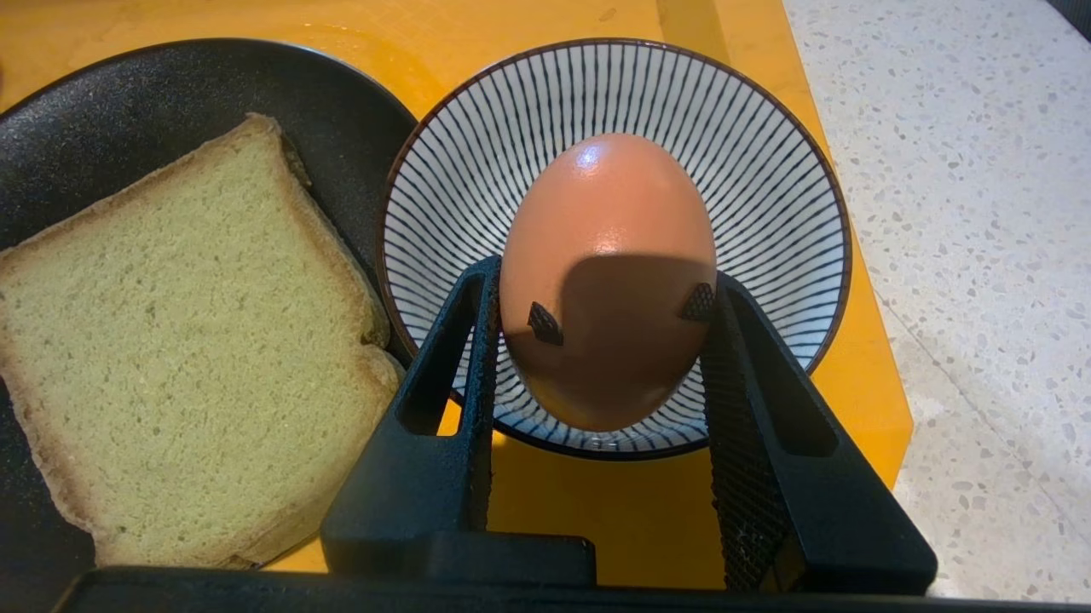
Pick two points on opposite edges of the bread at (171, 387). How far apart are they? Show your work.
Actual size: about 10.5 cm
Edges: (35, 463), (366, 279)
Size in pixels = sqrt((366 - 35)^2 + (463 - 279)^2) = 379 px
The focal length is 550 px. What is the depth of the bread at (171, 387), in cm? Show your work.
Depth = focal length * actual size / size in pixels = 550 * 10.5 / 379 = 15.2 cm
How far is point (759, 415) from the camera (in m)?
0.09
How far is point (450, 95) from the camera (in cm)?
15.0
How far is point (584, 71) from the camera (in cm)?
15.9
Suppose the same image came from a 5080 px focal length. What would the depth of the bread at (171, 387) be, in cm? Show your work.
Depth = focal length * actual size / size in pixels = 5080 * 10.5 / 379 = 140.7 cm
